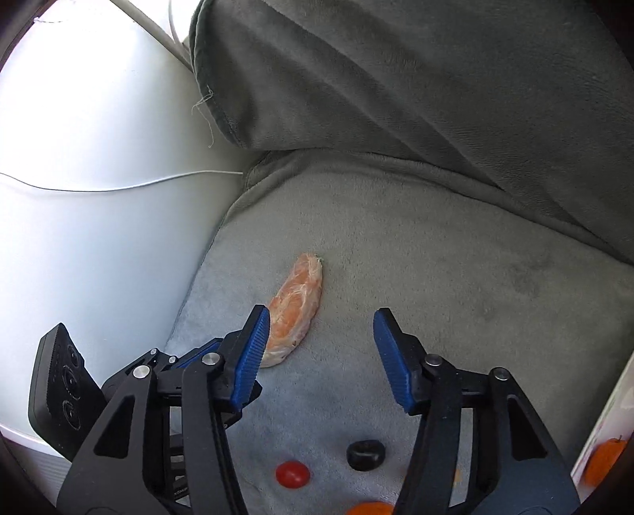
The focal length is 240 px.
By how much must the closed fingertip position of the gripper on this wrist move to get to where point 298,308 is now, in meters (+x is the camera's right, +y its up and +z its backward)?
(-0.015, -0.003, -0.035)

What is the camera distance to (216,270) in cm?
25.7

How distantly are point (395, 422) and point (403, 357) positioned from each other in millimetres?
86

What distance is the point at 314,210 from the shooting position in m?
0.219

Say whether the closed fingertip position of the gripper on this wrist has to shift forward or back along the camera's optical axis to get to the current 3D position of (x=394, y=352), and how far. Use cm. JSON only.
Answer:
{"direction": "back", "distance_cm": 4.6}

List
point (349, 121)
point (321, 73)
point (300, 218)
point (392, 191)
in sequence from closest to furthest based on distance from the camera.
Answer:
1. point (321, 73)
2. point (349, 121)
3. point (392, 191)
4. point (300, 218)

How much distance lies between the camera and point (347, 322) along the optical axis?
165 mm

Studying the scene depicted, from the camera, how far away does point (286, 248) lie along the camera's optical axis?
8.55 inches

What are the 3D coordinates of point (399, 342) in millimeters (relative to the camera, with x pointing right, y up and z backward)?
(31, -36, -86)

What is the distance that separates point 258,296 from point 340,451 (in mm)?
149

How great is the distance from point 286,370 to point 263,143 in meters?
0.207

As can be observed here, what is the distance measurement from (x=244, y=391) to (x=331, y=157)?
0.208m

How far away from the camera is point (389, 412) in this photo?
12.6cm

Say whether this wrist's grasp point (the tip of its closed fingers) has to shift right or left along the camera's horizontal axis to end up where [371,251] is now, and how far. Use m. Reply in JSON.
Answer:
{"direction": "right", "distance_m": 0.038}

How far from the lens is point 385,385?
0.135 metres

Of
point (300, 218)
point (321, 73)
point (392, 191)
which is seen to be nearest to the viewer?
point (321, 73)

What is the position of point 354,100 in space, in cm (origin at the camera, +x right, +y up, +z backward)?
(2.4, 10.1, -14.1)

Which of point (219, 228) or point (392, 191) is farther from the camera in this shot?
point (219, 228)

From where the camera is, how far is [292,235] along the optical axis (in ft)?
0.720

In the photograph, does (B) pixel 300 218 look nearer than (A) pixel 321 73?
No

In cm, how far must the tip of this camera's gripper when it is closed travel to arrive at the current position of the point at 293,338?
4.8

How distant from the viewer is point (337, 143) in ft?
0.635

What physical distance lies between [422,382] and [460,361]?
0.078 metres

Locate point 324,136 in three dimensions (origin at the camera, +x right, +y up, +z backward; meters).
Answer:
(0.005, 0.095, -0.189)

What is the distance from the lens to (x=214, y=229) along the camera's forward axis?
0.288m

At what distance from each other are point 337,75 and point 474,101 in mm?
84

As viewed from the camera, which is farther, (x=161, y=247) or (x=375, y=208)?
(x=161, y=247)
